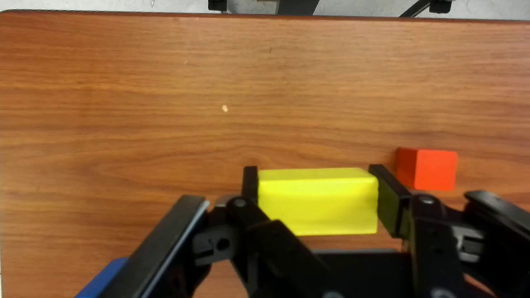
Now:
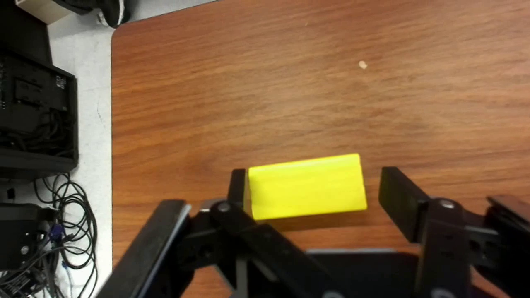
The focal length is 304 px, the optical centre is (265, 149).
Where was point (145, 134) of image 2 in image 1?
[30, 132]
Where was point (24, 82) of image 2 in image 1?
out of view
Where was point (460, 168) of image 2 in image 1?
hidden
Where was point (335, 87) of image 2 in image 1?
[201, 123]
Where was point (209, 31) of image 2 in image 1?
[97, 45]
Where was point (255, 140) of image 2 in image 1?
[132, 154]
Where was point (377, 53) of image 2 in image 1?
[237, 102]
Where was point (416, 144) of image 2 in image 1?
hidden
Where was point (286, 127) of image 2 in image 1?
[159, 148]
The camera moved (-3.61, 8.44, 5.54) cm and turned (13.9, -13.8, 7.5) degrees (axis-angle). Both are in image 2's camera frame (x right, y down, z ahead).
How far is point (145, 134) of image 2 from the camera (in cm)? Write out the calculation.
In image 1: (30, 132)
Lens distortion: small
Without the rotation = (30, 132) rotated by (-13.9, 13.8, -7.5) degrees = (130, 227)
Disparity in y = 227 - 134 = 93 px
Pixels from centre = 227 - 149 = 78 px
Depth = (focal length × move down - pixels from centre × move ahead) / disparity = (304 × 8.44 - 78 × 5.54) / 93 = (2565.76 - 432.12) / 93 = 2133.64 / 93 = 22.9 cm
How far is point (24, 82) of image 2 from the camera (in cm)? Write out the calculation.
In image 1: out of view, so can't triangulate
Depth by eye ≈ 94.7 cm
